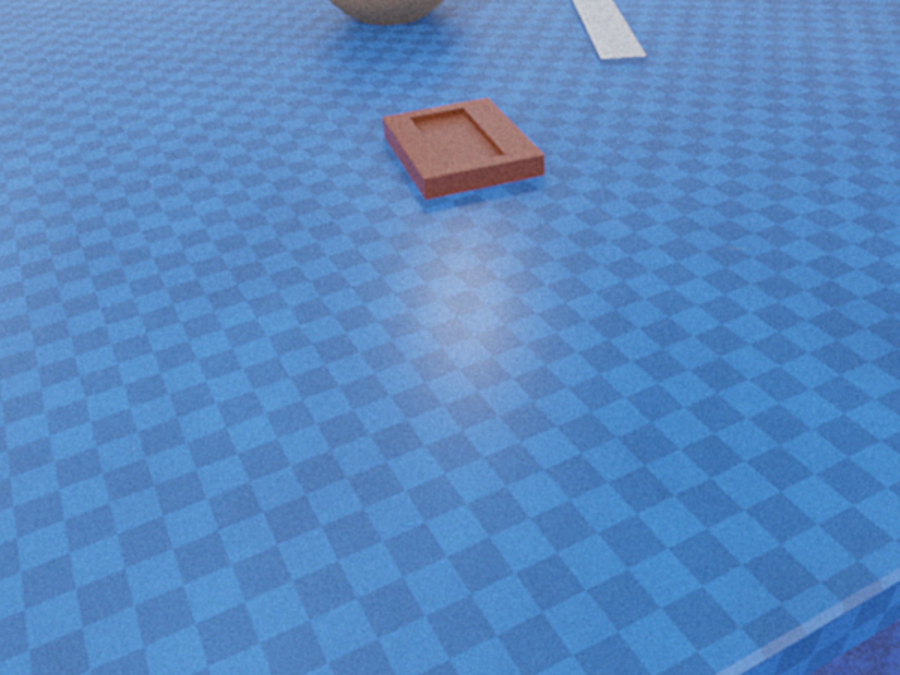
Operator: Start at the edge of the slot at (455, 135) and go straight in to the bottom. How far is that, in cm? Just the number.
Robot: 0.4
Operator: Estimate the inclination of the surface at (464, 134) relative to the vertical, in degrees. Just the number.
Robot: 90
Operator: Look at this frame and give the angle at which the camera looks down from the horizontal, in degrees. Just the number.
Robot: 39
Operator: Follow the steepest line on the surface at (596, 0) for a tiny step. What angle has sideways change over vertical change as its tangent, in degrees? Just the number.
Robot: 90
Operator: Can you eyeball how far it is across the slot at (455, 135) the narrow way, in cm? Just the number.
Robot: 3.0
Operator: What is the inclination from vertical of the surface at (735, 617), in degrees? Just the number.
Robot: 90
